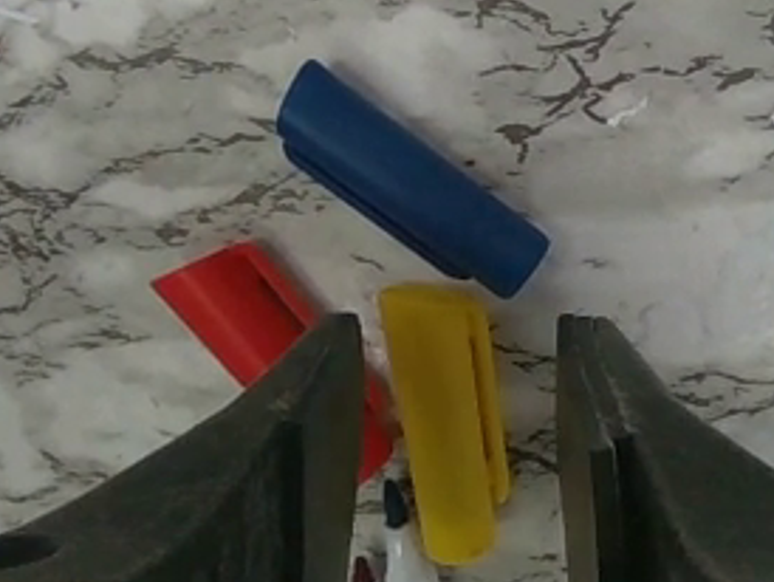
After the red cap at (x=233, y=295) and the yellow cap at (x=439, y=343) trade places, the yellow cap at (x=439, y=343) ends up on which side of where it started in the image, right or left?

left

A gripper sweeps horizontally across the image from the right edge to the left edge. Which does it pass first, the red cap at (x=233, y=295) or the yellow cap at (x=439, y=343)?

the yellow cap

Pulling a blind down over this picture from the top, which disappears first: the blue cap at (x=340, y=137) or the yellow cap at (x=439, y=343)?

the blue cap

If a loop walks image rows from top to bottom, which of the red cap at (x=233, y=295) or the blue cap at (x=340, y=137) does it hit first?

the blue cap

